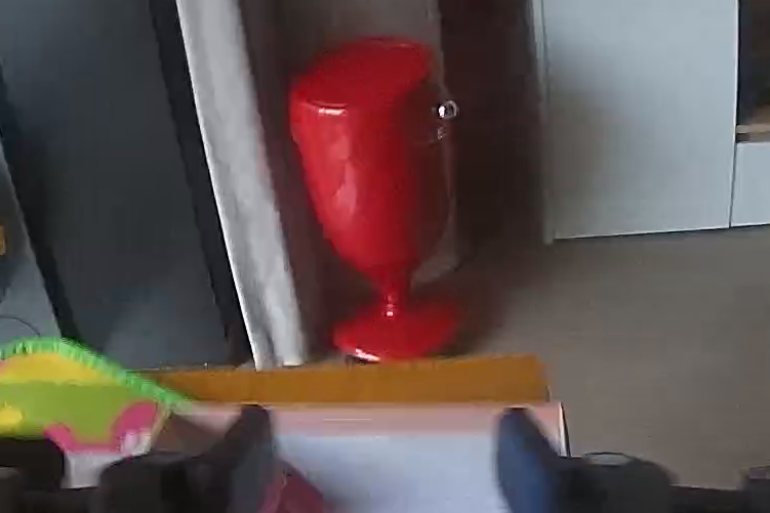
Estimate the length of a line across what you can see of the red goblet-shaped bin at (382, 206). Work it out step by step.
Real size ≈ 22.5 cm
Edges: (316, 213), (448, 186)
Size in pixels = √((448 - 316)² + (213 - 186)²) = 135 px
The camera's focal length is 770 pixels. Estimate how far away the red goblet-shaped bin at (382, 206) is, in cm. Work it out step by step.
Depth = focal length · real size / size in pixels = 770 · 22.5 / 135 = 128.3 cm
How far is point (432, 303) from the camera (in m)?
1.457
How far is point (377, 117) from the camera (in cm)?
114.1
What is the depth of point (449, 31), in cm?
166.3
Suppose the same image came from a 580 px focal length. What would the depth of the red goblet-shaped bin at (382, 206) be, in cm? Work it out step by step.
Depth = focal length · real size / size in pixels = 580 · 22.5 / 135 = 96.7 cm
